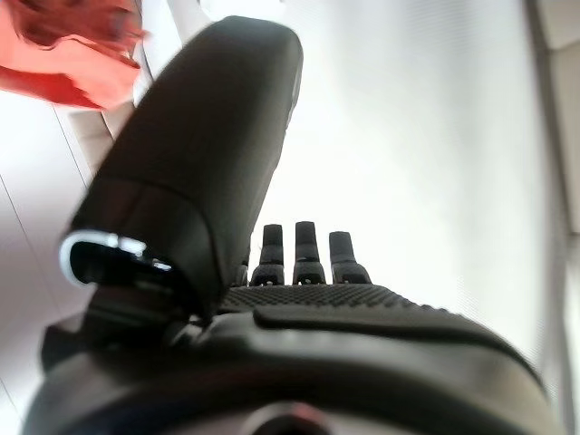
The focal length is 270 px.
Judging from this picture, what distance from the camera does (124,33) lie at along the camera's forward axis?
37.8 centimetres

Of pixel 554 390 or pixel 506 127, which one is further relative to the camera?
pixel 554 390

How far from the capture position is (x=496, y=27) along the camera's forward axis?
285mm

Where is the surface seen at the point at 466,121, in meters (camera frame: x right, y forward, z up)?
(0.216, 0.302, 0.102)

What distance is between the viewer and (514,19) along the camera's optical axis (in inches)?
11.14

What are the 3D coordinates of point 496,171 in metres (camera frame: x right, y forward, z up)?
(0.254, 0.307, 0.049)

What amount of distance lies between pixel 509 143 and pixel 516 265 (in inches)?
5.71

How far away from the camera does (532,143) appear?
11.75 inches

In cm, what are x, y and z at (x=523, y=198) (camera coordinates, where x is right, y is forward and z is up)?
(28.9, 31.1, 1.9)

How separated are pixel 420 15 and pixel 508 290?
1.095ft

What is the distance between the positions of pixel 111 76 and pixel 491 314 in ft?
1.96

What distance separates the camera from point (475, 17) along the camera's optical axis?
285 mm

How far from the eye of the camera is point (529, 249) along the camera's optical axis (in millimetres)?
327

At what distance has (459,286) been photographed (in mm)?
347

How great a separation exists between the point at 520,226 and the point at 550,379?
28.2 cm

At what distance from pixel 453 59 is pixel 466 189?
0.14 meters

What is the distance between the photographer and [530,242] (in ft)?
1.06

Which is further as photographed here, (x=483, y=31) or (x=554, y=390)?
(x=554, y=390)

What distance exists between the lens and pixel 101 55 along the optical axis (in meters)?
0.36

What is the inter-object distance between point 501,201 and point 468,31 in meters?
0.19
